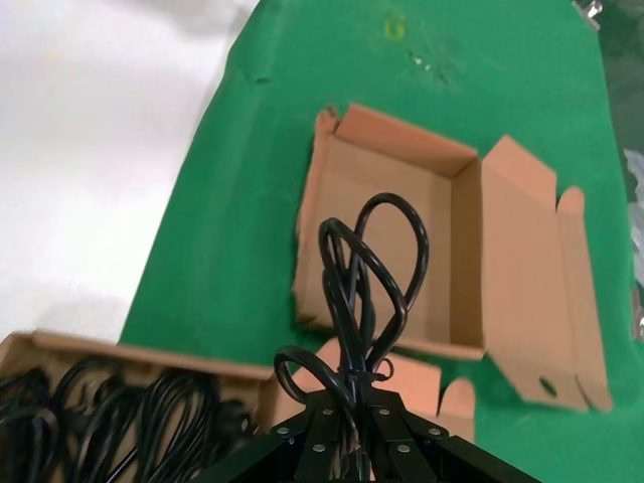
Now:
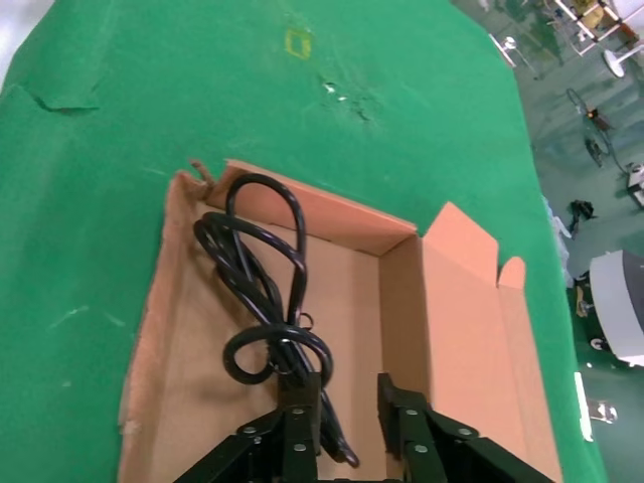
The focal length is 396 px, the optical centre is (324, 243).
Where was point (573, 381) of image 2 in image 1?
[625, 293]
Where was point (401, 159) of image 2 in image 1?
[475, 111]
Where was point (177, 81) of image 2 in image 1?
[315, 61]
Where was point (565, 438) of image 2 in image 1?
[611, 329]
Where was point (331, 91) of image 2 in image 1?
[418, 62]
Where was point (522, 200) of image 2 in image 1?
[592, 146]
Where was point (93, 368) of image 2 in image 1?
[277, 218]
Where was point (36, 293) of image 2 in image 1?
[249, 177]
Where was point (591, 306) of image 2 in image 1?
out of view
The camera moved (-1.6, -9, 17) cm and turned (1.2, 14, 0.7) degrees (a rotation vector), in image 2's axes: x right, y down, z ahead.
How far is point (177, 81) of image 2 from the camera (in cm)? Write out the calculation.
Same point in image 1: (315, 61)
Lens distortion: small
Without the rotation = (315, 61) rotated by (-1.2, -14, -0.7) degrees = (214, 65)
Shift in x = 214 − 177 = 37 px
Pixels from centre = 214 − 324 = -110 px
Depth = (focal length × move right − pixels from centre × move ahead) ÷ shift = (396 × (-1.6) − (-110) × 17) ÷ 37 = (-633.6 − (-1870)) ÷ 37 = 1236.4 ÷ 37 = 33.4 cm
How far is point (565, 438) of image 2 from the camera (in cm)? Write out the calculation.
Same point in image 1: (611, 329)
Lens distortion: small
Without the rotation = (611, 329) rotated by (-1.2, -14, -0.7) degrees = (485, 324)
Shift in y = 324 − 438 = -114 px
Pixels from centre = 324 − 243 = 81 px
Depth = (focal length × move down − pixels from centre × move ahead) ÷ shift = (396 × (-9) − 81 × 17) ÷ (-114) = (-3564 − 1377) ÷ (-114) = -4941 ÷ (-114) = 43.3 cm
